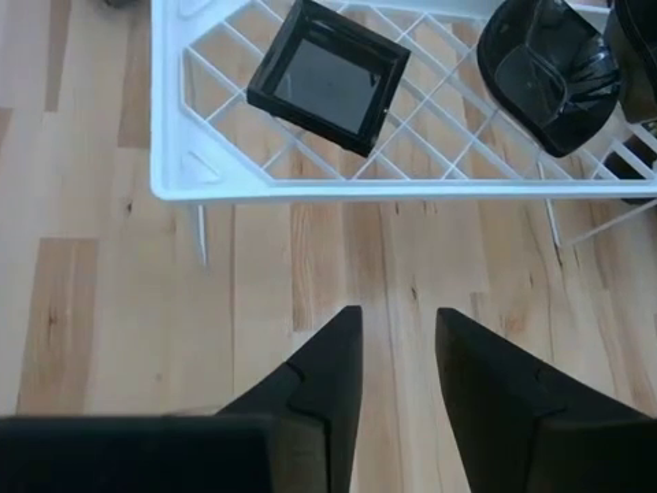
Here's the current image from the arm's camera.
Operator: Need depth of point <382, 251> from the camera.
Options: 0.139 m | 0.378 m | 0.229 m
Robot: 0.378 m
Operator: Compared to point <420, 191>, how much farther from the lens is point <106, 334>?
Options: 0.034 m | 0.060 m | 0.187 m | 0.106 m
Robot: 0.106 m
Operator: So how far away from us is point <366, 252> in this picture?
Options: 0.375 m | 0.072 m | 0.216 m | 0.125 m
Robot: 0.375 m
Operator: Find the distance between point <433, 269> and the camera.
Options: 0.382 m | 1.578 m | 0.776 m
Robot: 0.382 m
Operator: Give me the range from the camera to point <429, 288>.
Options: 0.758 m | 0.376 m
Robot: 0.376 m
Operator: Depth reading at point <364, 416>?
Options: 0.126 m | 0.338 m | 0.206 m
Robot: 0.338 m
